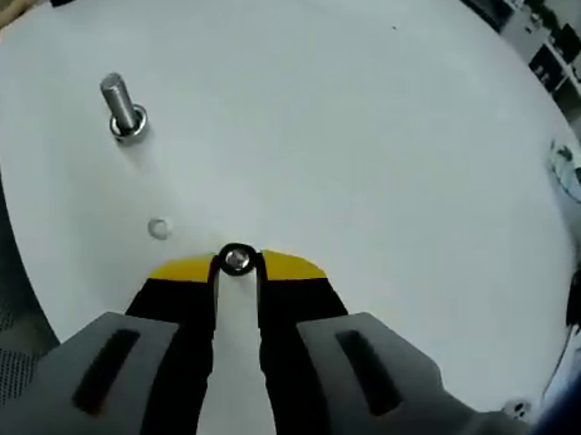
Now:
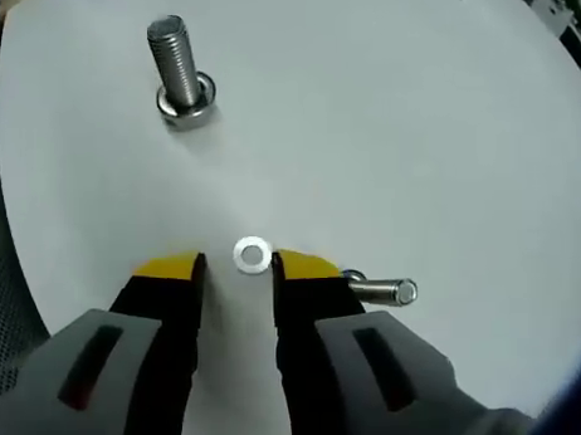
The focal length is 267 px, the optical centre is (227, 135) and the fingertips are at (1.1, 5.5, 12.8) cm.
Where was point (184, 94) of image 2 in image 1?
[125, 121]
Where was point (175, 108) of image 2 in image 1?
[120, 130]
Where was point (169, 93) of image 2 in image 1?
[117, 120]
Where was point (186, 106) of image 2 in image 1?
[128, 128]
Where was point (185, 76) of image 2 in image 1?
[125, 110]
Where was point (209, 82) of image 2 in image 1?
[143, 110]
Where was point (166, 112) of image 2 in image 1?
[116, 132]
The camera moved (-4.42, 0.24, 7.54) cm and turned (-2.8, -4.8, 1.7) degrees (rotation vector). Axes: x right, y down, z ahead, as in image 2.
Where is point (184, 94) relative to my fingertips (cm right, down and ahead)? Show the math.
Match in image 1: (125, 121)
Lens distortion: too large to triangulate
Estimated depth ≈ 14.2 cm
Right of the camera = (x − centre x) × depth ÷ focal length = (184 − 227) × 14.2 ÷ 267 = -2.3 cm
Down from the camera = (y − centre y) × depth ÷ focal length = (94 − 135) × 14.2 ÷ 267 = -2.2 cm
From the fingertips = (right, down, depth) − fingertips = (-2.3, -2.2, 14.2) − (1.1, 5.5, 12.8) = (-3.4, -7.7, 1.4) cm
If I closed now, would that point be between the fingertips? no
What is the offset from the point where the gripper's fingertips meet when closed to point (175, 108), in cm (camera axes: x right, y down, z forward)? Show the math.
Match in image 1: (120, 130)
Lens distortion: too large to triangulate
Estimated depth ≈ 15.1 cm
Right of the camera = (x − centre x) × depth ÷ focal length = (175 − 227) × 15.1 ÷ 267 = -2.9 cm
Down from the camera = (y − centre y) × depth ÷ focal length = (108 − 135) × 15.1 ÷ 267 = -1.5 cm
From the fingertips = (right, down, depth) − fingertips = (-2.9, -1.5, 15.1) − (1.1, 5.5, 12.8) = (-4.0, -7.0, 2.3) cm
If I closed now, would that point be between the fingertips? no
